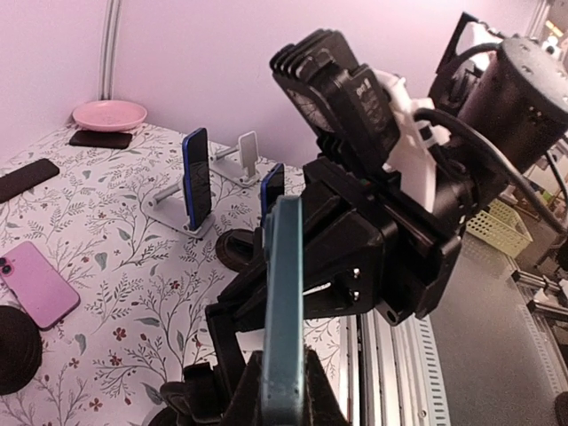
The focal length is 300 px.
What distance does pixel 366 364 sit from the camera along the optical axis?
1.213ft

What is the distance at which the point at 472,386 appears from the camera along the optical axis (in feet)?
1.178

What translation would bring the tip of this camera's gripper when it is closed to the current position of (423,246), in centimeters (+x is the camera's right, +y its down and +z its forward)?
(6.2, -3.5, 2.9)

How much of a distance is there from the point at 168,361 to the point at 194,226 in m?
0.210

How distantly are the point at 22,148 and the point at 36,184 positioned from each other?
15.6 centimetres

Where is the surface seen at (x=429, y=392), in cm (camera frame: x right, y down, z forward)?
(21.0, 26.1, 34.2)

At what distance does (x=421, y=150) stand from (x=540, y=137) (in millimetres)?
72

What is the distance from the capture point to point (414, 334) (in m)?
0.427

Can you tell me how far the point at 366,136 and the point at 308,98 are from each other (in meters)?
0.023

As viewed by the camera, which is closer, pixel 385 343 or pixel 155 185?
pixel 385 343

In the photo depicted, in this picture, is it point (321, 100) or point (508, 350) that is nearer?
point (321, 100)

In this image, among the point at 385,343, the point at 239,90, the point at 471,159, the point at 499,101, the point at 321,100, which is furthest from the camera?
the point at 239,90

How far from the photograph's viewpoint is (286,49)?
9.5 centimetres

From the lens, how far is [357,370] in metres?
0.359

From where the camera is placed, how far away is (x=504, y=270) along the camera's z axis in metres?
0.671

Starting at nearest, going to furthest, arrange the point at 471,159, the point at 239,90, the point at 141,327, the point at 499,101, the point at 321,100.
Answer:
the point at 321,100 → the point at 499,101 → the point at 471,159 → the point at 141,327 → the point at 239,90

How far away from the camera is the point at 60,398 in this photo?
0.704 ft

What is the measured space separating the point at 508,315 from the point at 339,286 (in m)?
0.638

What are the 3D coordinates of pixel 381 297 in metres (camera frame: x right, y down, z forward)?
(0.053, 0.047, 0.152)

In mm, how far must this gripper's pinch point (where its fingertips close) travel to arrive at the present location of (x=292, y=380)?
44

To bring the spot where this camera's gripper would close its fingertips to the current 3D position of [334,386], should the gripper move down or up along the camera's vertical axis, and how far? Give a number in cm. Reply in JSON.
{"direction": "down", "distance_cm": 16.7}

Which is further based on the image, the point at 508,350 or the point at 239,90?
the point at 239,90

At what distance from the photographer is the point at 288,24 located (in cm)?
59.9

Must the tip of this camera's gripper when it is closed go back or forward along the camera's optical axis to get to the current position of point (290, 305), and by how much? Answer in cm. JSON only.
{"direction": "back", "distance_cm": 2.9}

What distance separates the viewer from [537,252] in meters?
2.675

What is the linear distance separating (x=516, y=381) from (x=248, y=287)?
0.581 metres

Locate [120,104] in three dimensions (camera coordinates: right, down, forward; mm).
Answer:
(-449, -292, 728)
